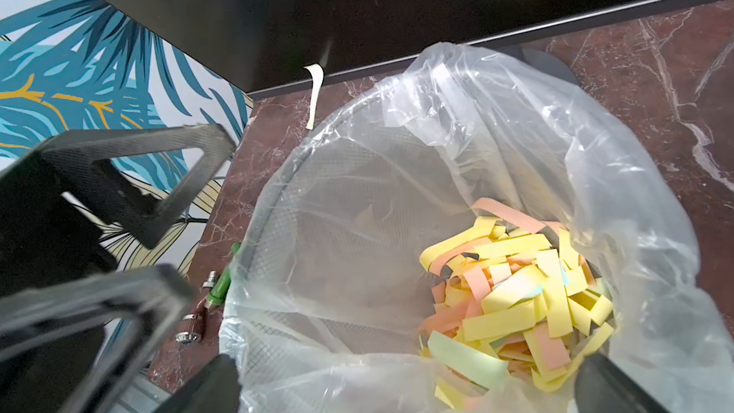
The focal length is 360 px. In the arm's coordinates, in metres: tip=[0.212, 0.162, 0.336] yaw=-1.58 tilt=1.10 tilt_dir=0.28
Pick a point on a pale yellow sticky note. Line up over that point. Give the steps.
Pale yellow sticky note: pixel (531, 243)
Spot straight below the gripper: (554, 395)
Gap right in the image: about -0.005 m
Gap up in the image: about 0.119 m
Image right, in the arm's axes = (cos(yaw), sin(yaw)) = (cos(-1.58), sin(-1.58)) = (-0.009, -1.000)
Image up, in the arm's axes = (-sin(yaw), cos(yaw)) = (1.000, -0.009)
Move = gap right * image right + gap up * image up = -0.005 * (-0.009, -1.000) + 0.119 * (1.000, -0.009) = (0.119, 0.004) m
Goal = tip + move = (0.212, 0.162) + (0.119, 0.004) = (0.331, 0.166) m
Distance to move = sqrt(0.119^2 + 0.004^2) = 0.119 m
Lined up to begin with (within 0.02 m)? 0.119 >= 0.02, so no
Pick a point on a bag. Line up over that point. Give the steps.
Bag: pixel (466, 128)
Spot straight below the gripper: (554, 395)
Gap right in the image: about -0.004 m
Gap up in the image: about 0.131 m
Image right, in the arm's axes = (cos(yaw), sin(yaw)) = (cos(-1.58), sin(-1.58)) = (-0.009, -1.000)
Image up, in the arm's axes = (-sin(yaw), cos(yaw)) = (1.000, -0.009)
Move = gap right * image right + gap up * image up = -0.004 * (-0.009, -1.000) + 0.131 * (1.000, -0.009) = (0.131, 0.003) m
Goal = tip + move = (0.212, 0.162) + (0.131, 0.003) = (0.343, 0.165) m
Distance to move = sqrt(0.131^2 + 0.003^2) = 0.131 m
Lined up to begin with (within 0.02 m)? 0.131 >= 0.02, so no
